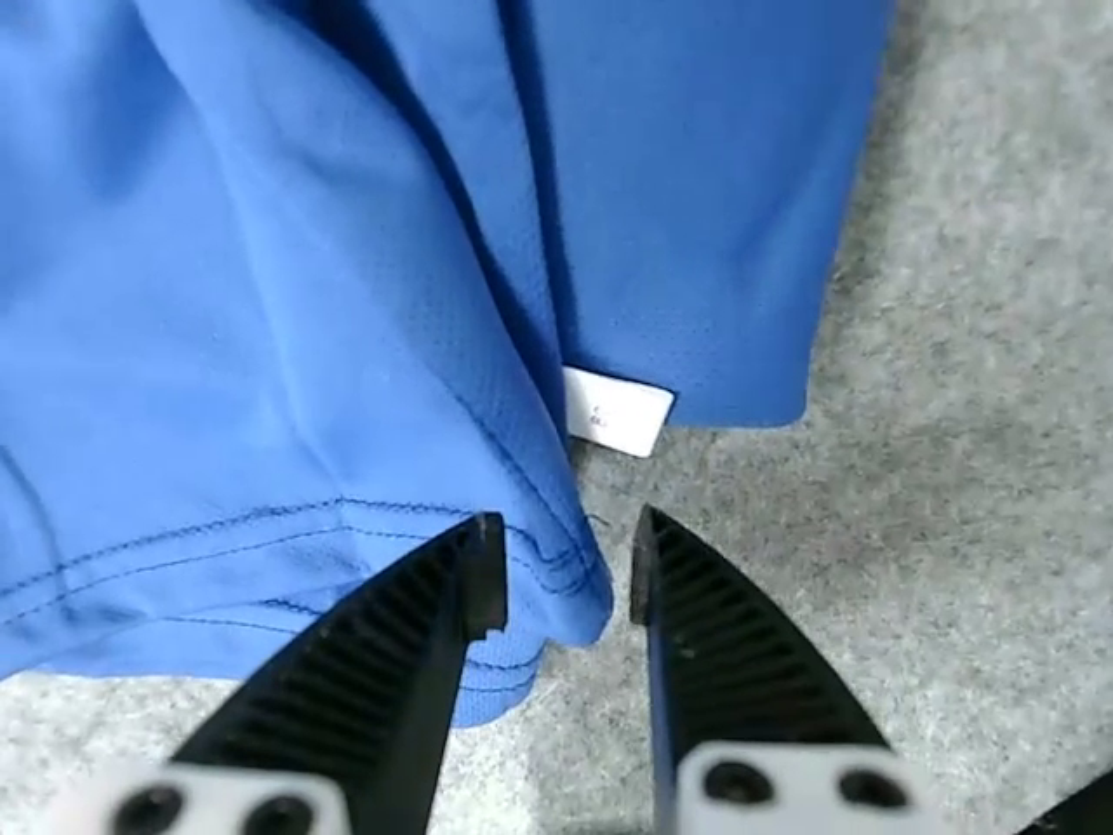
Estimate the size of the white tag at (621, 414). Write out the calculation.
True size ~ 1.7 cm
Endpoints: (567, 399), (661, 426)
Size in pixels = sqrt((661 - 567)**2 + (426 - 399)**2) = 98 px
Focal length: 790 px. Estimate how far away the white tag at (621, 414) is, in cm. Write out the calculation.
Depth = focal length * true size / size in pixels = 790 * 1.7 / 98 = 13.7 cm
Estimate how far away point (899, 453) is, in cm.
16.6
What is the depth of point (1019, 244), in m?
0.150
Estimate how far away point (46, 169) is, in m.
0.141
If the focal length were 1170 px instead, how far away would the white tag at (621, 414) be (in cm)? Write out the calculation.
Depth = focal length * true size / size in pixels = 1170 * 1.7 / 98 = 20.3 cm
